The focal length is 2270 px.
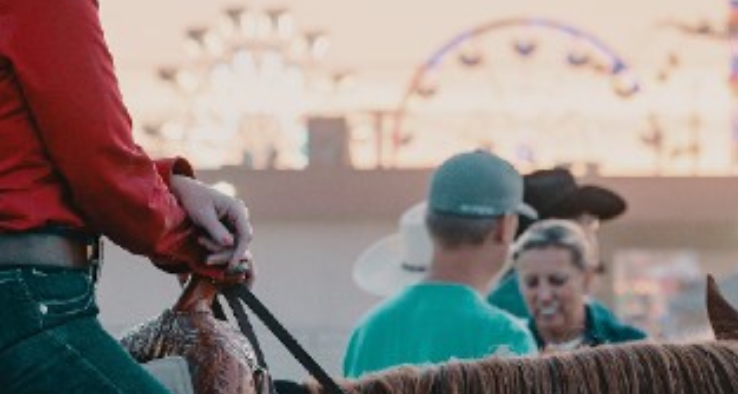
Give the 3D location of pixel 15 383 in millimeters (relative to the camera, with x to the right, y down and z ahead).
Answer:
(-506, 266, 3290)

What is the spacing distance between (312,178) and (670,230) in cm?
867

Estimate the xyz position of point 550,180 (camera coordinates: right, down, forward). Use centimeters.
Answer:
(75, -7, 937)

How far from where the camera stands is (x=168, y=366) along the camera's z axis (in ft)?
11.7

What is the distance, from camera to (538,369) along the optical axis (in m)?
4.17

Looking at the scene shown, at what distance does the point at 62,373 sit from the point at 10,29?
501mm

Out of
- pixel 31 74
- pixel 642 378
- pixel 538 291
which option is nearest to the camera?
pixel 31 74

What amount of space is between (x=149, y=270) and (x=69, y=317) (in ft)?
136

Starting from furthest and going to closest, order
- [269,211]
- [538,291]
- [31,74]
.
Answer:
[269,211] > [538,291] > [31,74]

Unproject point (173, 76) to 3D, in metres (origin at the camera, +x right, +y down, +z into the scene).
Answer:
(-5.23, -3.22, 60.90)

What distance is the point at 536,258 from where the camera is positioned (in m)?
7.92

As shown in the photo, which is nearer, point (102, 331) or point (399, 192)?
point (102, 331)

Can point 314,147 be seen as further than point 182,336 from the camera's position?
Yes

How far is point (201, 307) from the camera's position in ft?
12.3

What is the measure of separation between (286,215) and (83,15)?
47013mm

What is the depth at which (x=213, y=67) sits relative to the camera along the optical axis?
5609 cm

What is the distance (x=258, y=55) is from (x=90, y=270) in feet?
173

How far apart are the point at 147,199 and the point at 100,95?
0.63 feet

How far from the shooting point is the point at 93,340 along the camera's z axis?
11.0 feet

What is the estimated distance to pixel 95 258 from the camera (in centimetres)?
352

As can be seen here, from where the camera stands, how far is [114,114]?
335cm

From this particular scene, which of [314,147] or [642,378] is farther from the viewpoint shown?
[314,147]

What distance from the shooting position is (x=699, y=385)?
4235 mm
